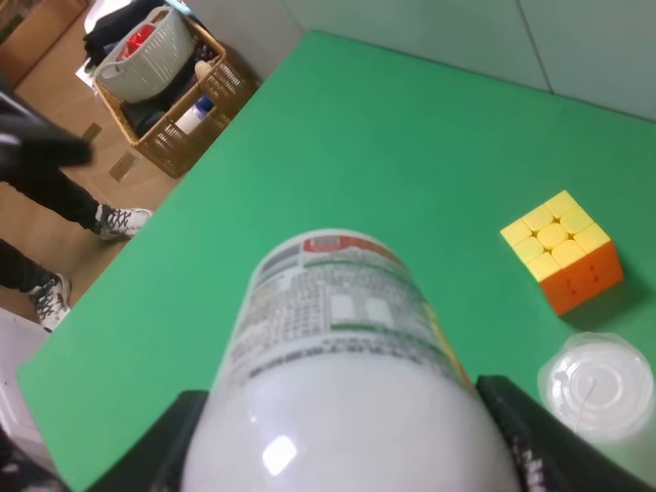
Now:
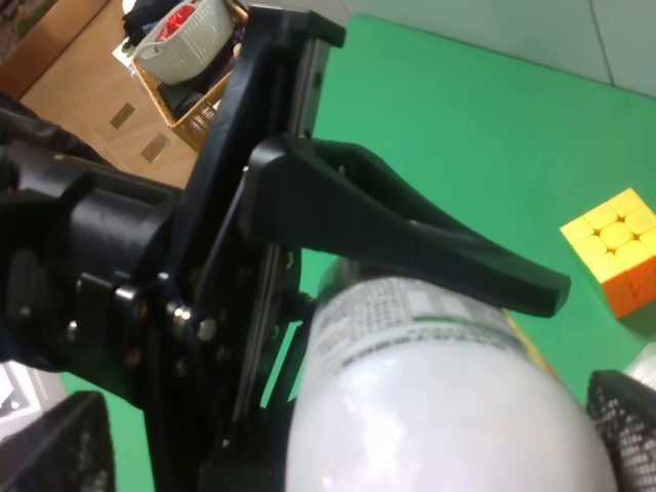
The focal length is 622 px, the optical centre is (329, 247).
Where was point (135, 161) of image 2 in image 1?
[103, 180]
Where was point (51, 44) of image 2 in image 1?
[16, 66]
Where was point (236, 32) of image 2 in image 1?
[197, 50]
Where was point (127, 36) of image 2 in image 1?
[89, 56]
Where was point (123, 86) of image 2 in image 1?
[88, 106]
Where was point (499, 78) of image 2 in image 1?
[446, 89]
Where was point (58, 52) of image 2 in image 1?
[23, 74]
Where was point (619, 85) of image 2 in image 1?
[558, 92]
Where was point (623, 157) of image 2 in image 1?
[562, 161]
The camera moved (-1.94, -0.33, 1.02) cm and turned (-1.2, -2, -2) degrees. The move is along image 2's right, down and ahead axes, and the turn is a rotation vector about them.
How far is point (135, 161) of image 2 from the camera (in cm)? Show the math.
Match in image 1: (103, 180)
Lens distortion: small
Corrected for the turn = (103, 180) rotated by (1.2, 2, 2) degrees = (129, 160)
Shift in x = 129 - 135 = -6 px, too small to triangulate
Depth ≈ 211.8 cm
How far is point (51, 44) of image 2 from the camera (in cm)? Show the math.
Match in image 1: (16, 66)
Lens distortion: small
Corrected for the turn = (16, 66) rotated by (1.2, 2, 2) degrees = (47, 45)
Shift in x = 47 - 51 = -4 px, too small to triangulate
Depth ≈ 266.3 cm
